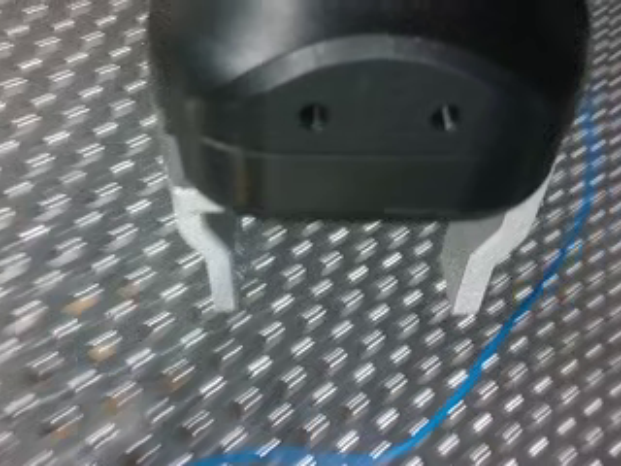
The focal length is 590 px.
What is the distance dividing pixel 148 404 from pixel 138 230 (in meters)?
0.070

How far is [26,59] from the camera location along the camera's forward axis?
259mm

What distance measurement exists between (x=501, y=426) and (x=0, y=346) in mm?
198

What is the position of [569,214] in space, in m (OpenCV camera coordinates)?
(0.141, -0.010, 0.324)

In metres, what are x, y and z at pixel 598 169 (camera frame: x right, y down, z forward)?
(0.169, -0.037, 0.349)

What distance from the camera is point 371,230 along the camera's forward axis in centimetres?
27.5

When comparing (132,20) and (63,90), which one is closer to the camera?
(63,90)

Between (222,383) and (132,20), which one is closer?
(222,383)

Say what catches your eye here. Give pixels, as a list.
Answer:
- blue cable (507, 329)

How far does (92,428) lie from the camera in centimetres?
19.9

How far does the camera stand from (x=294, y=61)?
7.4cm

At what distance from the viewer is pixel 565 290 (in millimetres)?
297

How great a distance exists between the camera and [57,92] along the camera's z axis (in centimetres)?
25.6

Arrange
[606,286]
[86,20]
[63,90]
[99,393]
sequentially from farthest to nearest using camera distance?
[606,286] > [86,20] > [63,90] > [99,393]

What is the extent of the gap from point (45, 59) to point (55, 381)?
0.144 metres

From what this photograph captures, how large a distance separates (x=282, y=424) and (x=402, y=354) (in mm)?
62

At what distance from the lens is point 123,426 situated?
0.202 m

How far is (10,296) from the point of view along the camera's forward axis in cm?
21.1
